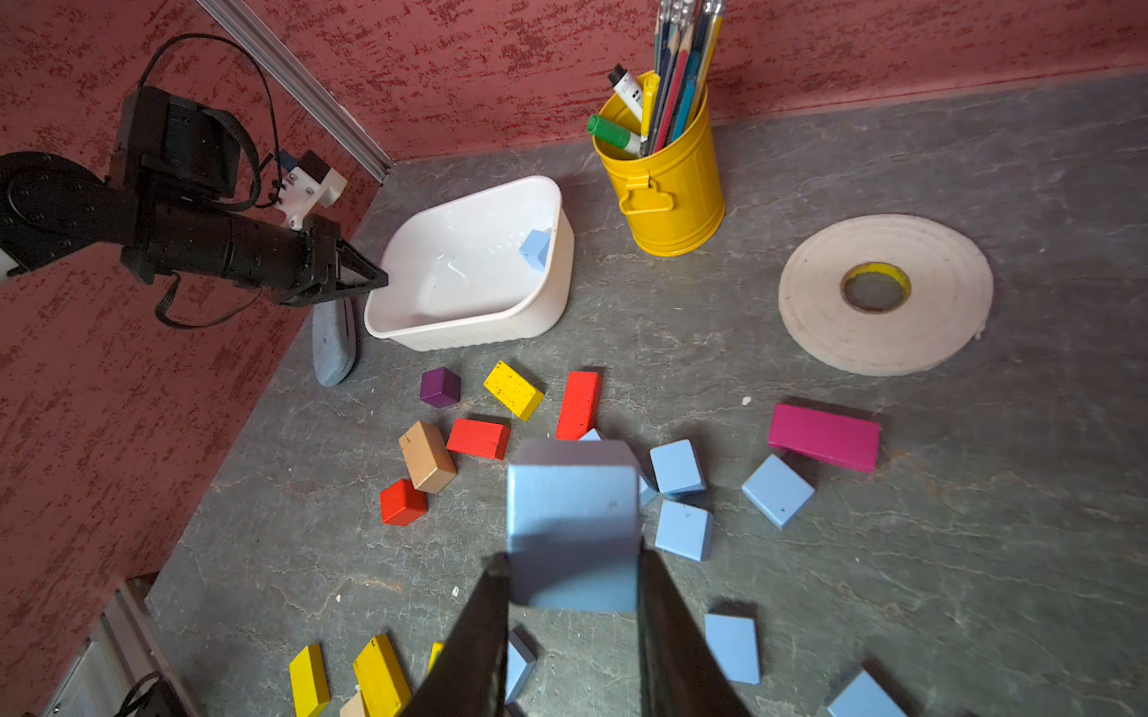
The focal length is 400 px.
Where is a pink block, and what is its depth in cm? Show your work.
Location: (834, 439)
Edge pixels: (820, 460), (830, 413)
Span in the image = sqrt((830 - 820)^2 + (460 - 413)^2) = 48 px
Actual span: about 3.0 cm
Depth = focal length * actual span / span in the image = 400 * 3.0 / 48 = 25.0 cm
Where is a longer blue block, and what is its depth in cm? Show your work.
Location: (571, 481)
Edge pixels: (507, 524), (639, 525)
Span in the image = sqrt((639 - 507)^2 + (525 - 524)^2) = 132 px
Actual span: about 3.0 cm
Depth = focal length * actual span / span in the image = 400 * 3.0 / 132 = 9.1 cm
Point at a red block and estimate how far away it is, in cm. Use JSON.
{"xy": [480, 439], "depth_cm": 38.3}
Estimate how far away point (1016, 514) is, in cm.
22.3
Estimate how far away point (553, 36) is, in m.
0.436
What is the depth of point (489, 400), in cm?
41.4
